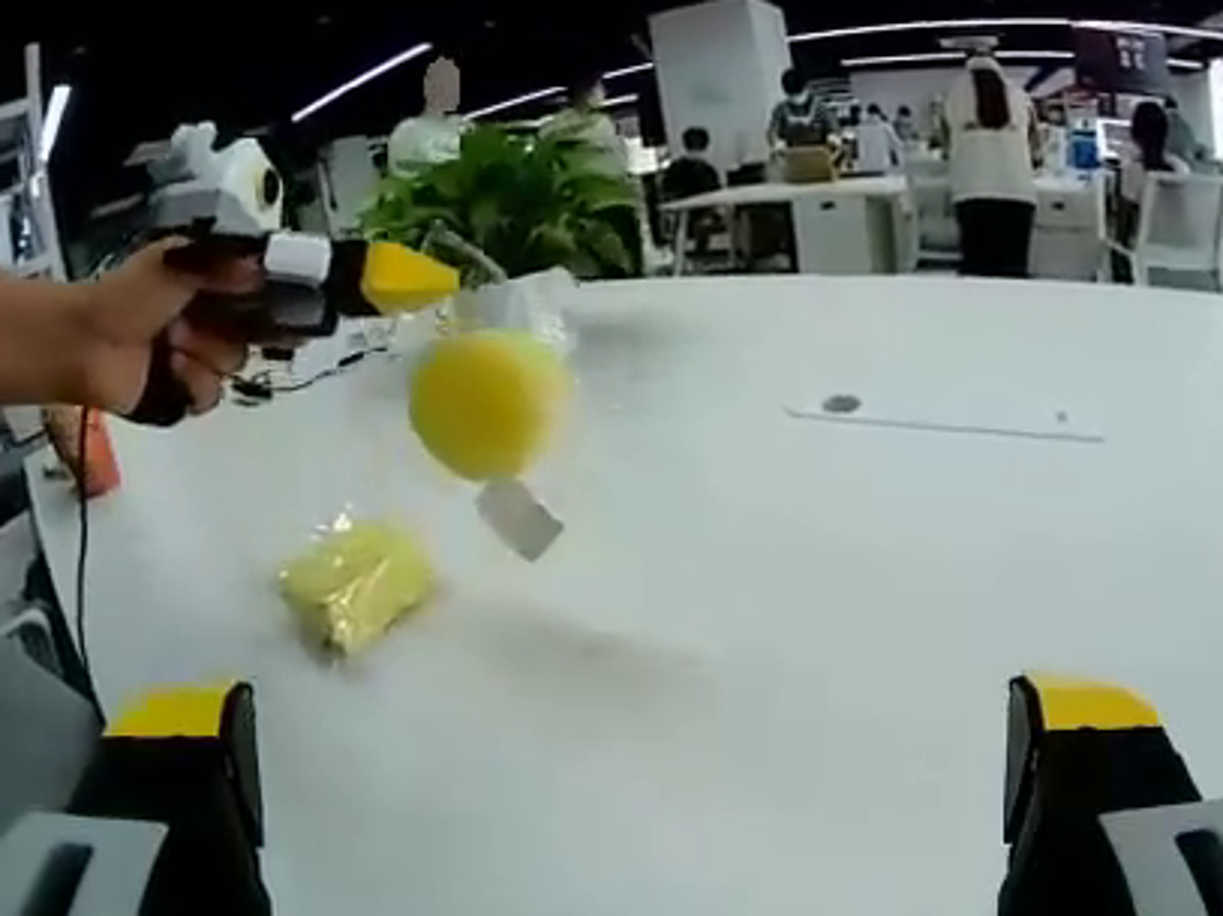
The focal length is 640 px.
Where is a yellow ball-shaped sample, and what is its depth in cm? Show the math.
Location: (485, 400)
Edge pixels: (488, 331), (488, 479)
Apparent size = 479 − 331 = 148 px
True size ≈ 6.8 cm
Distance = focal length × true size / apparent size = 640 × 6.8 / 148 = 29.4 cm
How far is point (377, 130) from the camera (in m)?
5.502
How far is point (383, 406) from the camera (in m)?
0.828
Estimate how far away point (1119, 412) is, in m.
0.463
